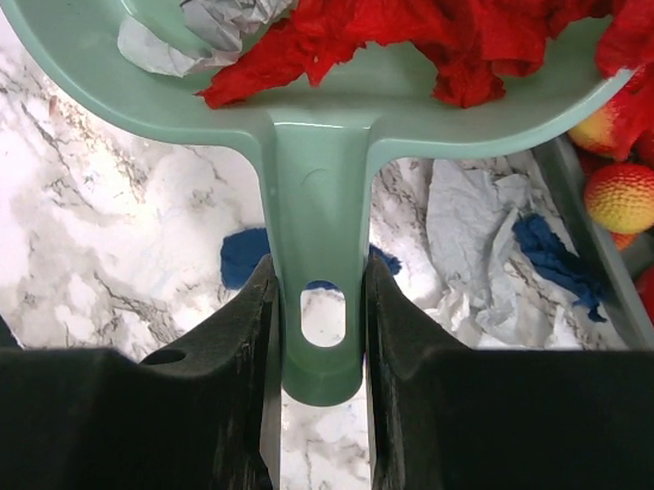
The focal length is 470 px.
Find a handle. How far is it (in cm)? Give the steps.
Pixel: (316, 180)
Endpoints: (275, 265), (365, 265)
Apparent size = 365 - 275 = 90 px
Physical size ≈ 2.3 cm
Distance = focal length · physical size / apparent size = 470 · 2.3 / 90 = 12.0 cm
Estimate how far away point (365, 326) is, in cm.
12.8
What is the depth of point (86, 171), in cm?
29.0
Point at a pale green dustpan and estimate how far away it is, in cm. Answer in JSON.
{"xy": [316, 144], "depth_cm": 11.2}
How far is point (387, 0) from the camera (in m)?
0.097
